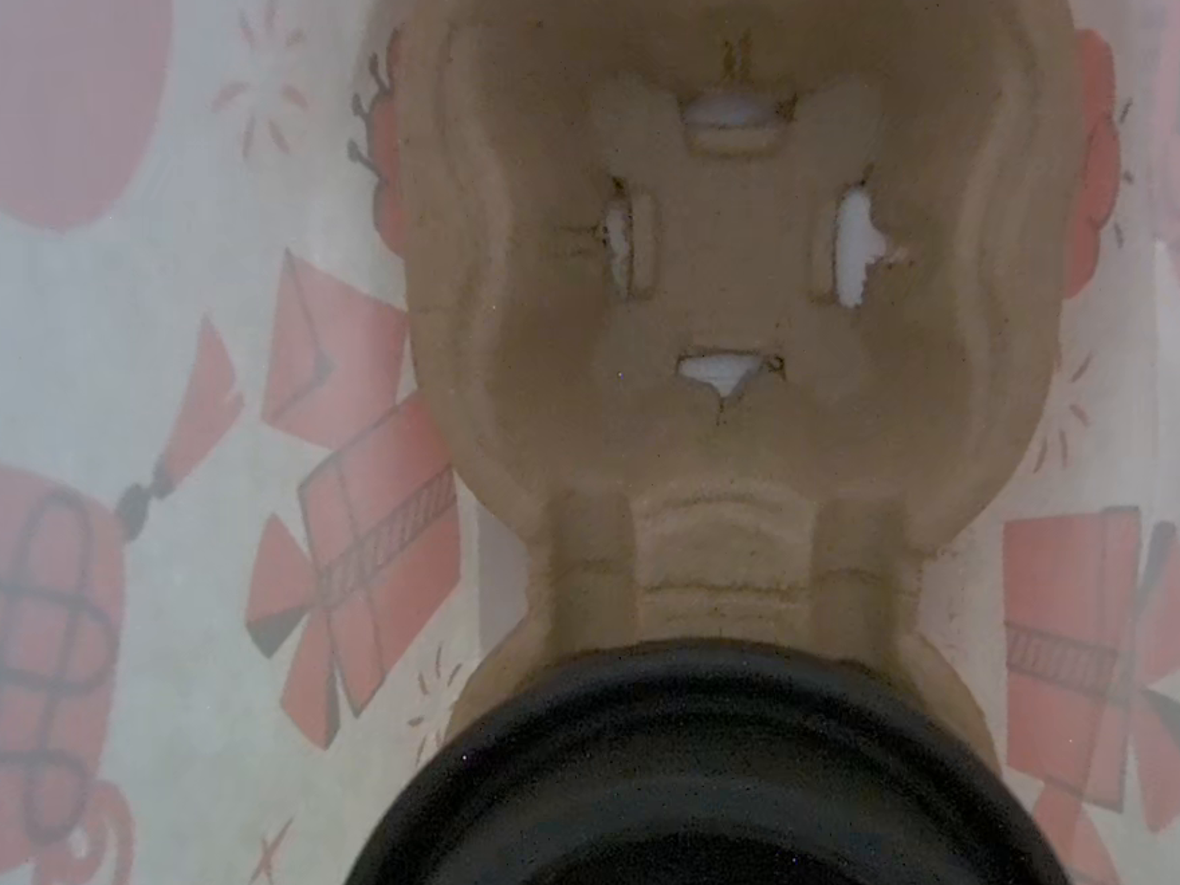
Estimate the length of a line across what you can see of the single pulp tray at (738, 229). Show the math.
True span: about 10.1 cm
Edge pixels: (408, 290), (1070, 226)
Span in the image = sqrt((1070 - 408)^2 + (290 - 226)^2) = 665 px
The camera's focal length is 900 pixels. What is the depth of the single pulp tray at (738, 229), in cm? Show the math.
Distance = focal length * true span / span in the image = 900 * 10.1 / 665 = 13.7 cm
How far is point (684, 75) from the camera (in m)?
0.147
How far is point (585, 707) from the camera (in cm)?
8.7
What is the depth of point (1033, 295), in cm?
13.7
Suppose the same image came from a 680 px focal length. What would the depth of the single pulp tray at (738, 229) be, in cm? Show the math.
Distance = focal length * true span / span in the image = 680 * 10.1 / 665 = 10.3 cm
